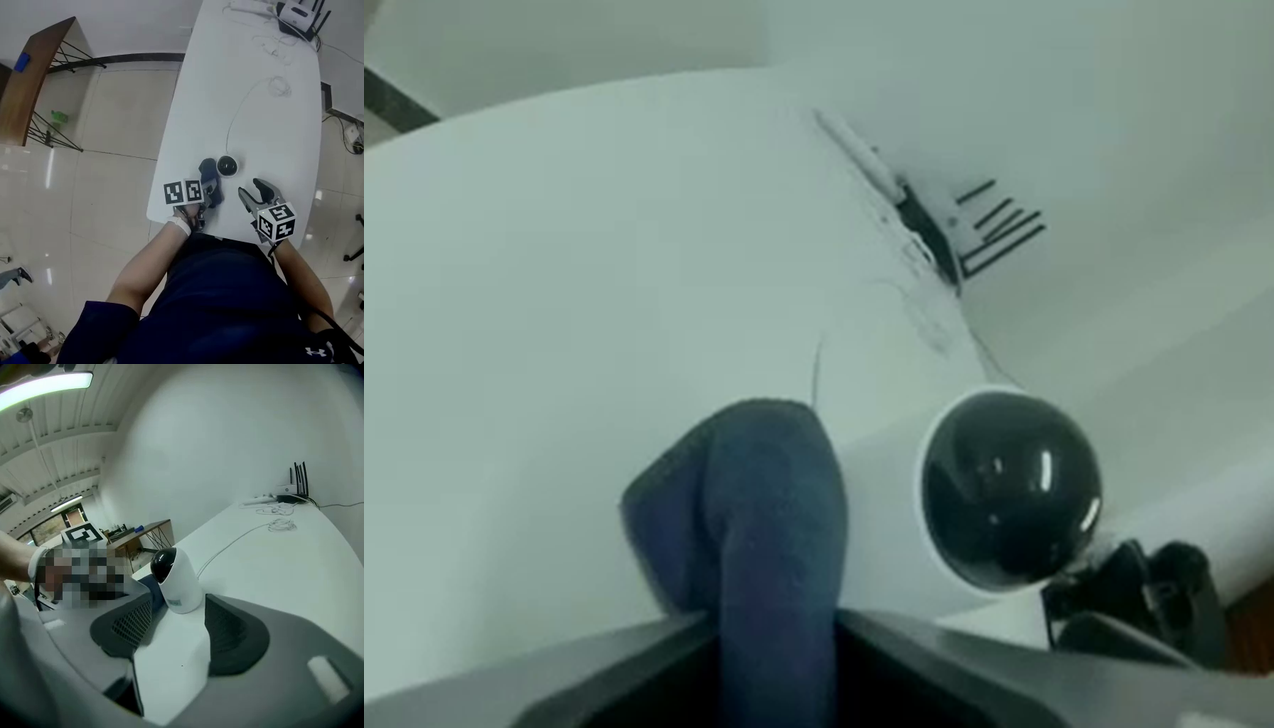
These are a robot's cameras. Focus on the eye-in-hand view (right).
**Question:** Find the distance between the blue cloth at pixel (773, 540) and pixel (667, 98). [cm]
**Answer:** 35.2 centimeters

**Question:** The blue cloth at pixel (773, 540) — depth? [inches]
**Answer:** 3.7 inches

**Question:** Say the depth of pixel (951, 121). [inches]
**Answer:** 33.5 inches

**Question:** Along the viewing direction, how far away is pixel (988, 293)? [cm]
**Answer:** 113.1 centimeters

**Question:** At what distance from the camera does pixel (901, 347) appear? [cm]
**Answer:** 39.0 centimeters

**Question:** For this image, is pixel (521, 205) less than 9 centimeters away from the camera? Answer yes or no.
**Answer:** no

